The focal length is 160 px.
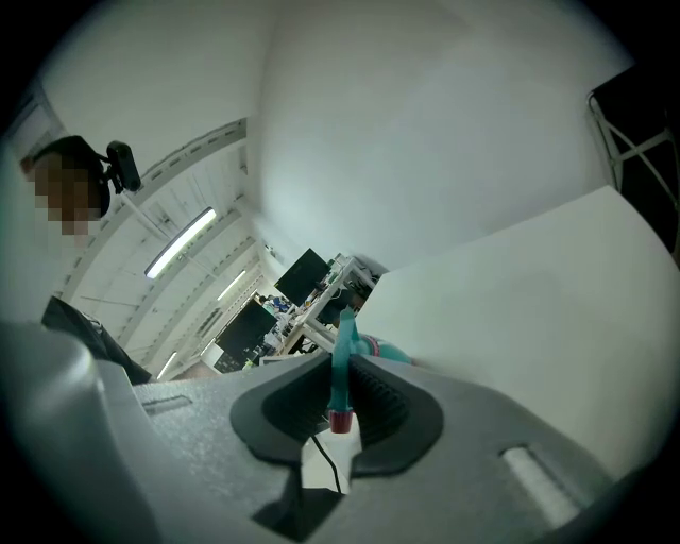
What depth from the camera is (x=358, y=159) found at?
3.473 ft

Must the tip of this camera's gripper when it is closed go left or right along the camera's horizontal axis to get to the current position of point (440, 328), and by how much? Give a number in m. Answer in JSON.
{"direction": "right", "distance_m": 0.218}

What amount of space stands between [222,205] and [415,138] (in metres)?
3.049

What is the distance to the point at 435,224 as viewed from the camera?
1107 mm

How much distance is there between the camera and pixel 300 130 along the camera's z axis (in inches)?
42.38

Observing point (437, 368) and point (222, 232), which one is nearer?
point (437, 368)

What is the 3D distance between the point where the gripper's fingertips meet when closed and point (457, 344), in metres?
0.270

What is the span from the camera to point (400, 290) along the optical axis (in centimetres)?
55.2

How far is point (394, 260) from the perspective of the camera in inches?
66.08

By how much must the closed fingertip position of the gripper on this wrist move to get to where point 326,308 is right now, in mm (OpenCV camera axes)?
(-190, 396, 1892)

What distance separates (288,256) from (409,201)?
2.390 m

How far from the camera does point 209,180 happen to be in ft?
5.528

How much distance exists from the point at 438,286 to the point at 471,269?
0.099m

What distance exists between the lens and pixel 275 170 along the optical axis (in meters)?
1.623

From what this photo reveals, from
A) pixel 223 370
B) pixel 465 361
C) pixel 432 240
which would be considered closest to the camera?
pixel 465 361

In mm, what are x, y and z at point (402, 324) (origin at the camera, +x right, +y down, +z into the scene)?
(165, 141, 414)

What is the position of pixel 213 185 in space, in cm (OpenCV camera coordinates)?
(-191.0, -130.3, 181.0)

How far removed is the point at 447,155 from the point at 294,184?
1.522 meters

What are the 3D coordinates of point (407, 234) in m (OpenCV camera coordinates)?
(0.575, -0.345, 1.332)

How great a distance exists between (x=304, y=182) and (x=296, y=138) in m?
0.455

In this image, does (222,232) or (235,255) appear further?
(235,255)

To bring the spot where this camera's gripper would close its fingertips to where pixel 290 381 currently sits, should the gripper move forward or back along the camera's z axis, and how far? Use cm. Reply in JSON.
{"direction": "back", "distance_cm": 3.3}

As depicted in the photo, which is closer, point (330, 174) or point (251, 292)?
point (330, 174)

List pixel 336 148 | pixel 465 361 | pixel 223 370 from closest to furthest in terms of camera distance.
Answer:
pixel 465 361 < pixel 336 148 < pixel 223 370

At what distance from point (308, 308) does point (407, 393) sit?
5.537 feet

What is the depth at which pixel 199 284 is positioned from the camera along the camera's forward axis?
3.296 m

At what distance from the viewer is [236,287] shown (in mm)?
4590
